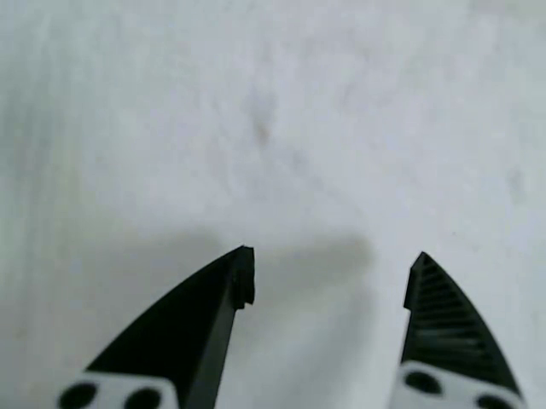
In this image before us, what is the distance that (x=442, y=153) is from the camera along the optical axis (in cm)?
14.1

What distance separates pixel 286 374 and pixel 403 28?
0.135 metres

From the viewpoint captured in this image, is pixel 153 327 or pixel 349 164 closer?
pixel 153 327

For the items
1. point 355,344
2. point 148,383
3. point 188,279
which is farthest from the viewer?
point 355,344

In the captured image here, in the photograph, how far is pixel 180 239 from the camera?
0.465ft

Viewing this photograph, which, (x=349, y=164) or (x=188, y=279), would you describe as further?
(x=349, y=164)

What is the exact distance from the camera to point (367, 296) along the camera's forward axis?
0.135 m

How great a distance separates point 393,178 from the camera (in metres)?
0.141

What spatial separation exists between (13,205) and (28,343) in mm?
52

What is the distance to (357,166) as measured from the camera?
14.2 centimetres

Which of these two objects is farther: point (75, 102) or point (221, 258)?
point (75, 102)

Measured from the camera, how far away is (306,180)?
14.2 cm

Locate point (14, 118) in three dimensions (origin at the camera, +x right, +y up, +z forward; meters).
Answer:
(-0.102, 0.034, 0.152)

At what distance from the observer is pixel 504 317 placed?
0.434 ft

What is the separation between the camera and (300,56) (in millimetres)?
150

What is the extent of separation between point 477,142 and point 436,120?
0.054ft

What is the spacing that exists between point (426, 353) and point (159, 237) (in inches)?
3.84

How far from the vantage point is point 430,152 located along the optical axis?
5.58 inches

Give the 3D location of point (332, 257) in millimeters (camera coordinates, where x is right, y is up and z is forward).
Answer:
(21, -19, 138)

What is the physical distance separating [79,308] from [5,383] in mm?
38

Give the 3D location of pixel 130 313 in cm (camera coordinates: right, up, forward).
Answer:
(-5.1, -3.9, 13.9)

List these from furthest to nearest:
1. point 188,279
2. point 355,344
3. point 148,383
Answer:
point 355,344, point 188,279, point 148,383

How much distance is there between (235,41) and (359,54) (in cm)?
4.8
